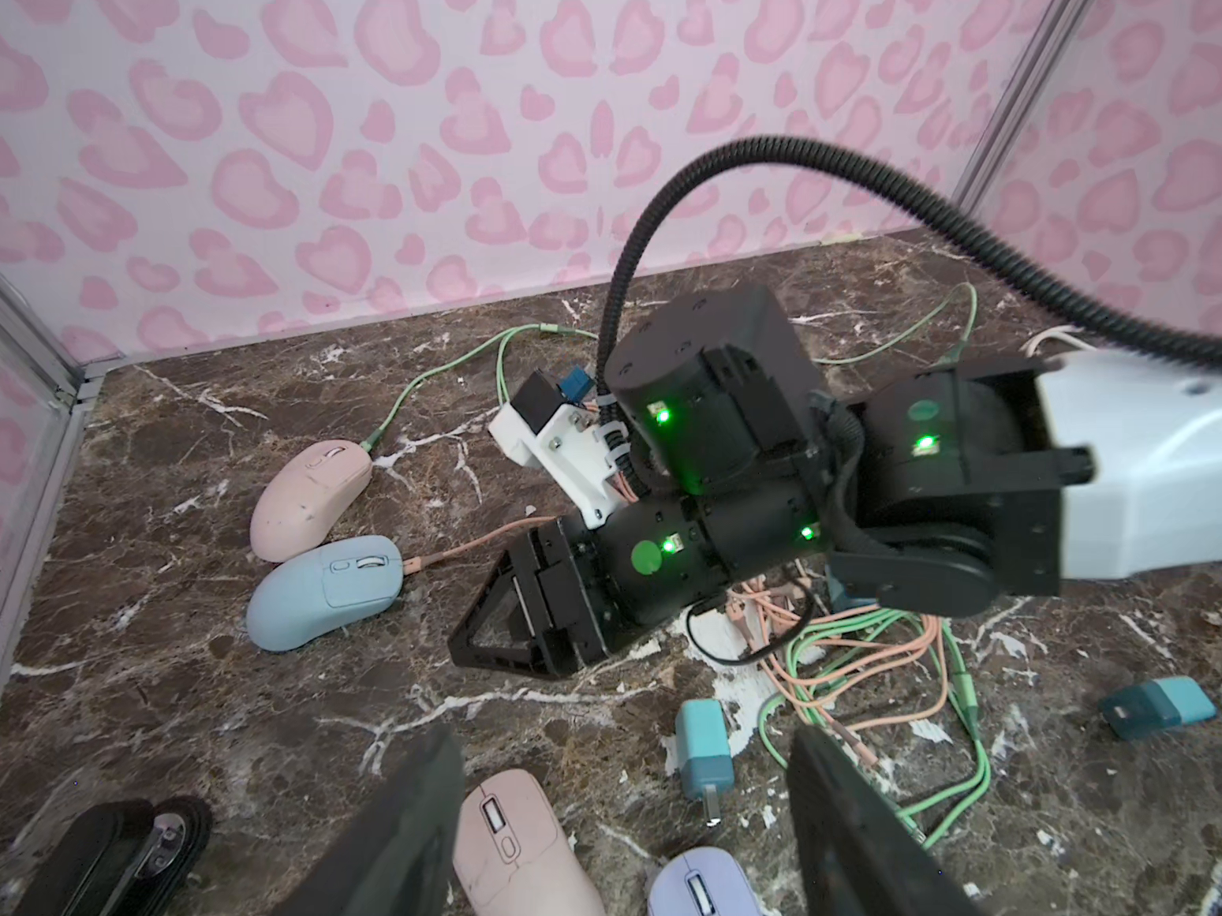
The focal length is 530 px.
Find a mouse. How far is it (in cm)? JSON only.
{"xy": [334, 585], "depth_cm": 38.1}
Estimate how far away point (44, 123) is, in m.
0.43
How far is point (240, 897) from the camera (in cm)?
29.9
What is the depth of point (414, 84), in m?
0.50
